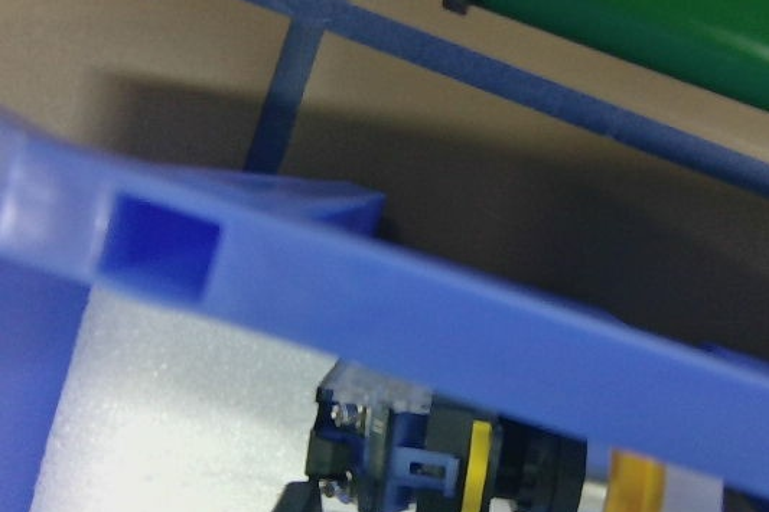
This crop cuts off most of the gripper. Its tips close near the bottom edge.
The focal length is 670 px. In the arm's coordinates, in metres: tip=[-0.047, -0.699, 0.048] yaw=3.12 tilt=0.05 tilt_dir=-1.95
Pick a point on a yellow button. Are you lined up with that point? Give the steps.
Yellow button: at (462, 463)
Where the gripper would land: (517, 496)
Offset right in the picture ≈ -0.013 m
Offset up in the picture ≈ 0.014 m
Picture right, in the arm's axes = (cos(yaw), sin(yaw)) = (cos(3.12), sin(3.12)) = (-1.000, 0.022)
Picture up, in the arm's axes = (-sin(yaw), cos(yaw)) = (-0.022, -1.000)
Move = offset right · picture right + offset up · picture up = -0.013 · (-1.000, 0.022) + 0.014 · (-0.022, -1.000) = (0.013, -0.014) m
Target = tip + move = (-0.047, -0.699) + (0.013, -0.014) = (-0.034, -0.713) m
Distance to move = √(0.013² + (-0.014)²) = 0.019 m
Lined up (within 0.02 m)? 0.019 < 0.02, so yes
